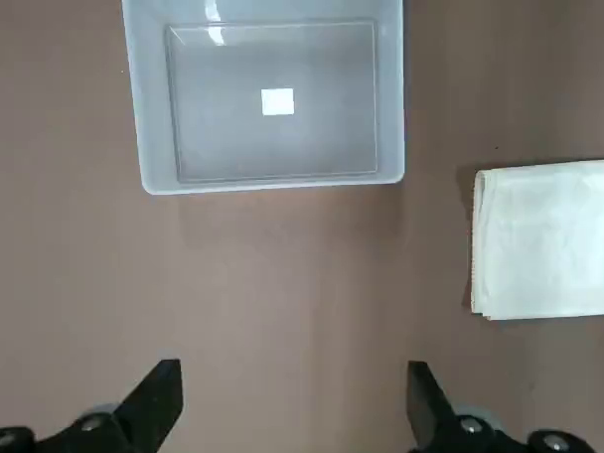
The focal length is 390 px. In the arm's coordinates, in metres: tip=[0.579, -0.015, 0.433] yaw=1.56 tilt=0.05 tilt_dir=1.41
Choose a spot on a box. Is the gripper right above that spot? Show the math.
Box: at (267, 176)
Spot straight below the gripper: (303, 237)
Offset right in the image ≈ -0.052 m
Offset up in the image ≈ 0.091 m
Image right, in the arm's axes = (cos(yaw), sin(yaw)) = (cos(1.56), sin(1.56)) = (0.011, 1.000)
Image up, in the arm's axes = (-sin(yaw), cos(yaw)) = (-1.000, 0.011)
Move = offset right × image right + offset up × image up = -0.052 × (0.011, 1.000) + 0.091 × (-1.000, 0.011) = (-0.092, -0.051) m
New position = tip + move = (0.579, -0.015) + (-0.092, -0.051) = (0.487, -0.066) m
Distance to move = √((-0.092)² + (-0.051)²) = 0.105 m
Lined up (within 0.02 m)? 0.105 ≥ 0.02, so no
